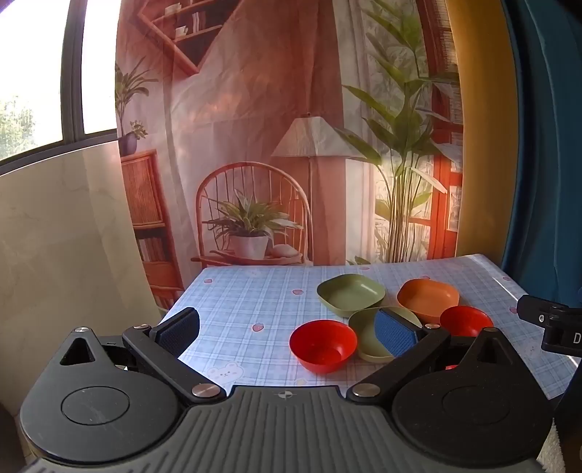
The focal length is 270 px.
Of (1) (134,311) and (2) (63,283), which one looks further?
(1) (134,311)

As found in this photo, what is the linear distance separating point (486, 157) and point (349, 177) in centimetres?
52.3

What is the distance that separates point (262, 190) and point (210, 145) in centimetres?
23.4

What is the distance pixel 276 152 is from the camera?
81.1 cm

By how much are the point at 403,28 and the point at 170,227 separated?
3.591 feet

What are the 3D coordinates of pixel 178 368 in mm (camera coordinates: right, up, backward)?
(-31, -37, -69)

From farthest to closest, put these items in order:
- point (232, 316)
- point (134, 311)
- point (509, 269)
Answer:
point (134, 311)
point (509, 269)
point (232, 316)

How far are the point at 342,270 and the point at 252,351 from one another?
386 mm

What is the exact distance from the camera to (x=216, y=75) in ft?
2.44

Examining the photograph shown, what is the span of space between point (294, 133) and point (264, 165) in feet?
0.45

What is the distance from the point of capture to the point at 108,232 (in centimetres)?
106.9

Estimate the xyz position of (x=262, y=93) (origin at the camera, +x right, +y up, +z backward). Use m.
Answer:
(-0.069, 0.460, -0.743)

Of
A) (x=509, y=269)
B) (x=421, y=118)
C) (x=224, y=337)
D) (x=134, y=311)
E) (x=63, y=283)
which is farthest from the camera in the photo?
(x=134, y=311)

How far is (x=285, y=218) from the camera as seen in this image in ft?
2.92

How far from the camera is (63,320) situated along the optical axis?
859 millimetres

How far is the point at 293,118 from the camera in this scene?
75.8 cm

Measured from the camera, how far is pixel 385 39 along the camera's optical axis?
60.3cm

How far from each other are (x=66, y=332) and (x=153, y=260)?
560 millimetres

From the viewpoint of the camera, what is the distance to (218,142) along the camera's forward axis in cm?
83.1

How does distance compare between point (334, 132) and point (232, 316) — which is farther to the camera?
point (334, 132)

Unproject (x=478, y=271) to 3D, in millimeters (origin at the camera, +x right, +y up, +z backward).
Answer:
(579, -84, -666)

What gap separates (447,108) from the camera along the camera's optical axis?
645 mm
